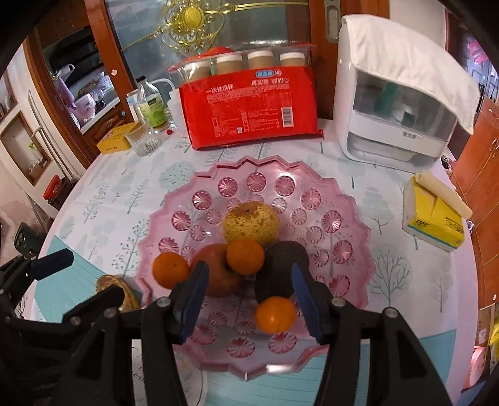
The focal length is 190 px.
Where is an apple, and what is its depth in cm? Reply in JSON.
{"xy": [226, 282], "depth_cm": 19.2}
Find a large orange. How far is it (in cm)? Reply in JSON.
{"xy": [170, 268], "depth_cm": 19.0}
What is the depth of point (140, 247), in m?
0.21
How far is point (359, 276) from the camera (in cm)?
16.8
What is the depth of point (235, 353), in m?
0.15
